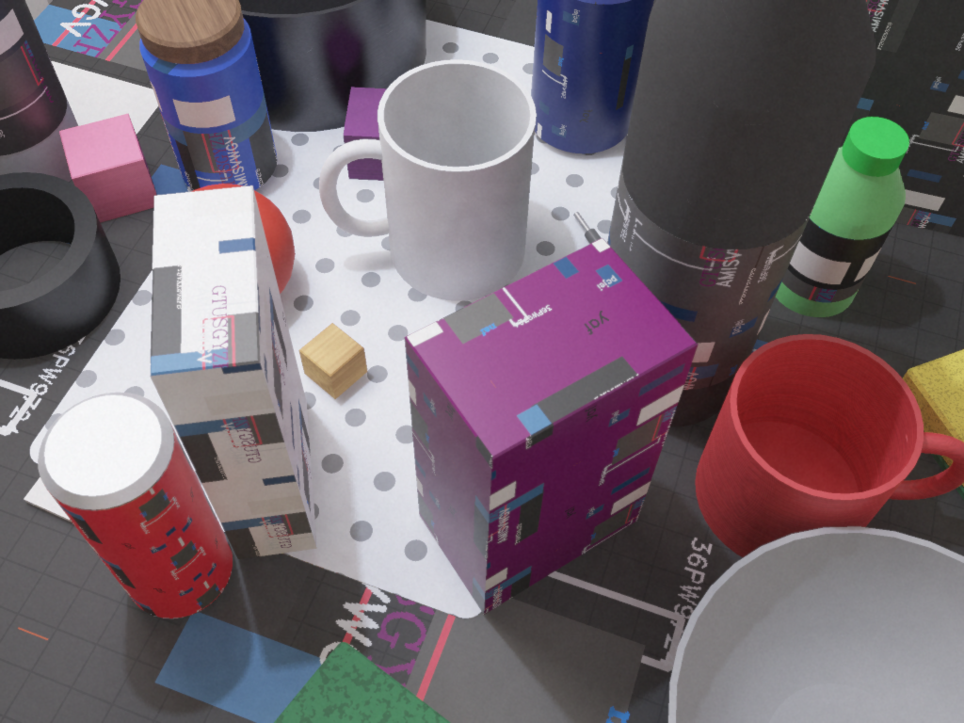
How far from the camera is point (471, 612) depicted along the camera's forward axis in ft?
1.660

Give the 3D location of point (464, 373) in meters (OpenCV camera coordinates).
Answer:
(-0.007, 0.004, 0.385)

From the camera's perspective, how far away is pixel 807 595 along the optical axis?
0.483 m

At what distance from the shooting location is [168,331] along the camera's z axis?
38.2cm

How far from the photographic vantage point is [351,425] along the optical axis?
56.3 centimetres

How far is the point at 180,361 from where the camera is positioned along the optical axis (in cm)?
37.5

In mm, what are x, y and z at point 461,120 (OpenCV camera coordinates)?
(-12, -142, 597)

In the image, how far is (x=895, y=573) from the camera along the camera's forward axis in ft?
1.557

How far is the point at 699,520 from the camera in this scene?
53.6 centimetres

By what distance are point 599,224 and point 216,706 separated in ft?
1.181

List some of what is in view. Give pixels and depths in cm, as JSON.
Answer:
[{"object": "can", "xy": [137, 502], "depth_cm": 39.8}, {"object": "block", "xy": [109, 167], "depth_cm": 60.9}]

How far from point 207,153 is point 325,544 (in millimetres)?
250

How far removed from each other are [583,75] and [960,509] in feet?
1.071

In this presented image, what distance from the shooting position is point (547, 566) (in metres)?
0.503

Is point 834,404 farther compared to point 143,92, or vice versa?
point 143,92

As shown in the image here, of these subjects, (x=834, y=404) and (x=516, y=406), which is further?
(x=834, y=404)

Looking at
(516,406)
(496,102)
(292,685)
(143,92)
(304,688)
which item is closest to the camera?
(516,406)

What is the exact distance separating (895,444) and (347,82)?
39.8 centimetres
